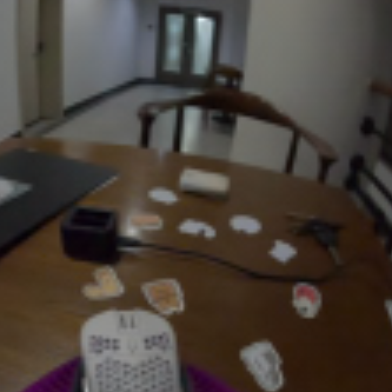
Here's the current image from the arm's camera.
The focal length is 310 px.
Query: Between the surface at (231, 189) and the white card at (202, 185), how far is it, in m? Answer in JSON.
Result: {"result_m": 0.062}
Query: How far is the white card at (202, 185) from where the picture was taken, in m? Answer in JSON.
Result: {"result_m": 0.438}
Query: In this picture, how far from the camera is the dark box at (90, 234), in m? Answer in JSON.
Result: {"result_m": 0.272}
Query: How far off is the surface at (22, 132) from whoever took this picture, in m? Answer in JSON.
Result: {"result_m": 2.807}
Query: What distance is the surface at (160, 146) from the camera at, in m? Answer in JSON.
Result: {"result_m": 3.181}
